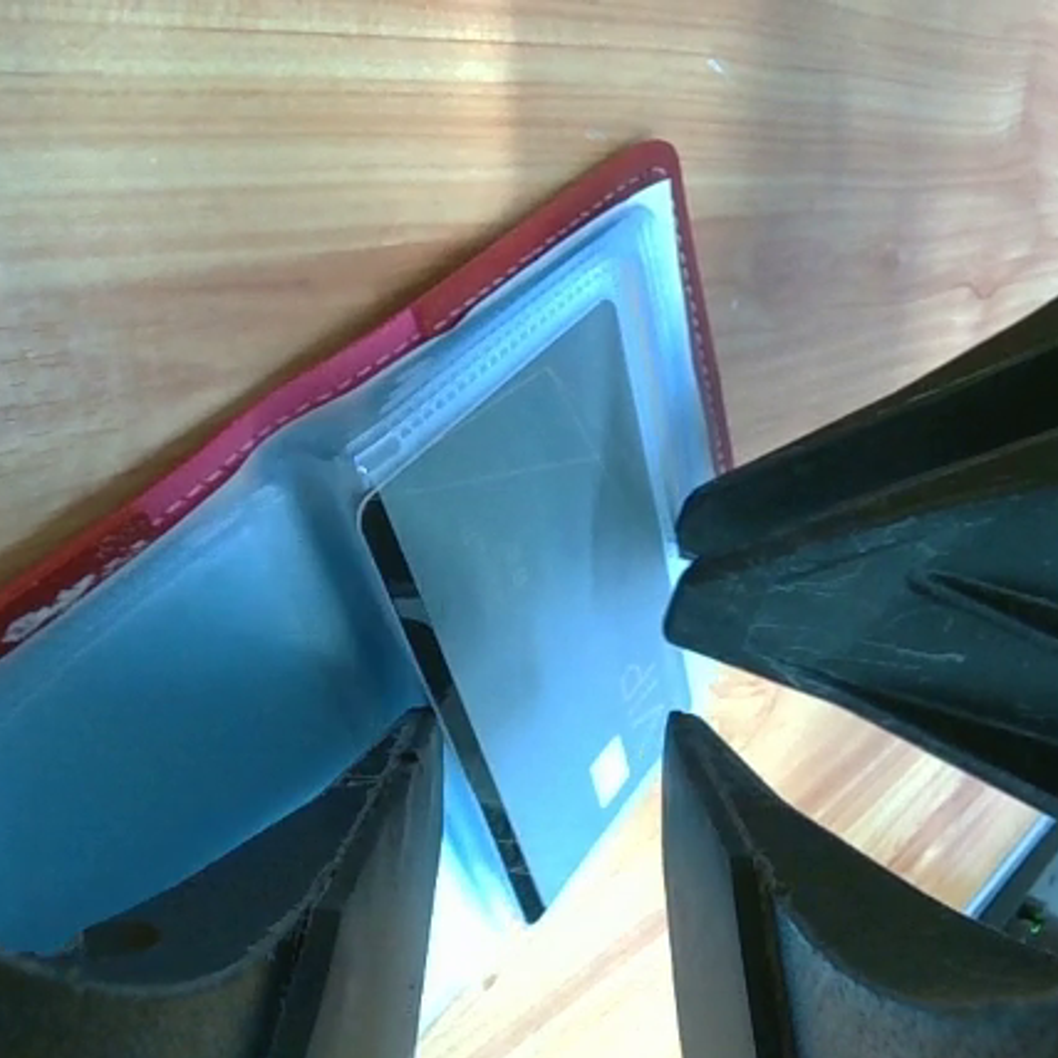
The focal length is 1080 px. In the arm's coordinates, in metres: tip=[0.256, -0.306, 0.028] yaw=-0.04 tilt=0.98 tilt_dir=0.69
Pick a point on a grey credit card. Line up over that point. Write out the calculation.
Grey credit card: pixel (514, 521)
Where the gripper would land: (489, 708)
Offset right in the image ≈ 0.005 m
Offset up in the image ≈ 0.027 m
Image right, in the arm's axes = (cos(yaw), sin(yaw)) = (cos(-0.04), sin(-0.04)) = (0.999, -0.040)
Image up, in the arm's axes = (-sin(yaw), cos(yaw)) = (0.040, 0.999)
Move = offset right × image right + offset up × image up = 0.005 × (0.999, -0.040) + 0.027 × (0.040, 0.999) = (0.006, 0.027) m
Target = tip + move = (0.256, -0.306) + (0.006, 0.027) = (0.262, -0.279) m
Distance to move = √(0.006² + 0.027²) = 0.028 m
Already lined up (within 0.02 m)? 0.028 ≥ 0.02, so no
